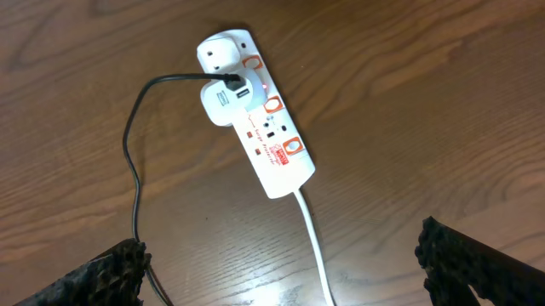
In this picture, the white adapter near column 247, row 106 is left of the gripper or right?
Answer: Left, as far as I can tell.
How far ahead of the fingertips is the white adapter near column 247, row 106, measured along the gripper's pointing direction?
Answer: That'd be 21.3 cm.
